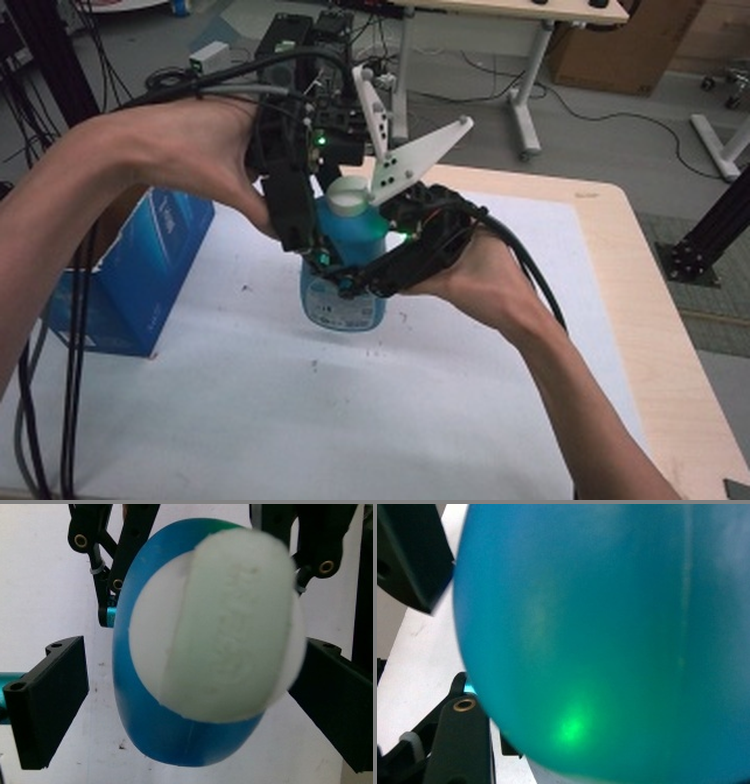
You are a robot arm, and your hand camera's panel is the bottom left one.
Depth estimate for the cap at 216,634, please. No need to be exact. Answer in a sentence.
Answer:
The scene depth at the cap at 216,634 is 67 mm.
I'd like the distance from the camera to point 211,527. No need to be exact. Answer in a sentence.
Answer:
In camera coordinates, point 211,527 has a depth of 98 mm.
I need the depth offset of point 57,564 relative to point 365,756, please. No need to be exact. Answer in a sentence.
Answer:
Relative to the camera, point 57,564 is deeper than point 365,756 by 221 mm.
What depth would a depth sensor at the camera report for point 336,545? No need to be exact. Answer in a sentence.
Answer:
Along the camera's viewing axis, point 336,545 is 114 mm out.
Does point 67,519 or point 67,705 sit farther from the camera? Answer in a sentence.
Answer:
Of point 67,519 and point 67,705, the one farther from the camera is point 67,519.
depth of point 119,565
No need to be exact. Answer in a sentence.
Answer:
Point 119,565 sits 139 mm from the camera.
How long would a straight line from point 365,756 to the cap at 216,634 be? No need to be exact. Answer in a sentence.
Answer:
The Euclidean distance from point 365,756 to the cap at 216,634 measures 53 mm.
